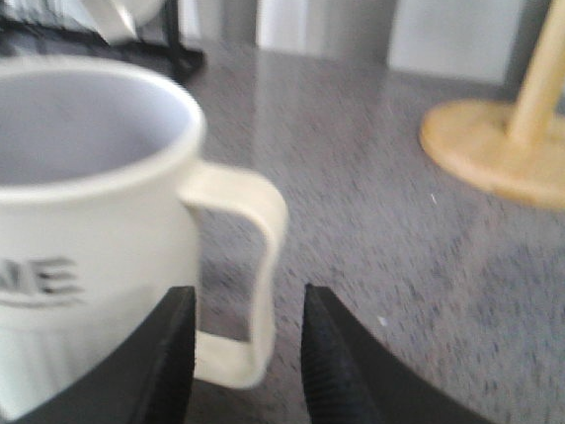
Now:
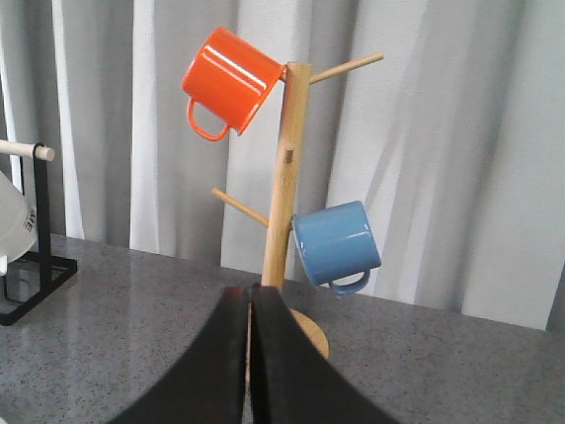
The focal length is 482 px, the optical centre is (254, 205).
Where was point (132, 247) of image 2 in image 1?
[262, 42]
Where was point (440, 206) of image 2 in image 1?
out of view
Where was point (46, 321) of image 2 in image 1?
hidden
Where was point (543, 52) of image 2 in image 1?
out of view
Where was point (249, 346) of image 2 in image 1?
on the gripper
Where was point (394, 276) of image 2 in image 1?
out of view
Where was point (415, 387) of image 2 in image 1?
out of view
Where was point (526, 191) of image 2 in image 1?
out of view
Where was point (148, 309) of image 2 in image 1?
[318, 107]
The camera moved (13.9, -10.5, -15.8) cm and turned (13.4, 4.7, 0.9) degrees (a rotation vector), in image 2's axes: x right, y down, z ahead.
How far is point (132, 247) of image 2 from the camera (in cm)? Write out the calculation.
Match in image 1: (262, 42)
Lens distortion: small
Without the rotation = (262, 42) rotated by (-13.4, -4.7, -0.9) degrees = (221, 160)
Disparity in x = 221 - 132 = 89 px
Pixels from centre = 221 - 254 = -33 px
Depth = (focal length * move right - pixels from centre * move ahead) / disparity = (482 * 13.9 - (-33) * (-15.8)) / 89 = (6699.8 - 521.4) / 89 = 6178.4 / 89 = 69.4 cm
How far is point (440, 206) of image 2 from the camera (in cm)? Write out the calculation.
Match in image 1: out of view, so can't triangulate
Depth by eye: about 56.4 cm
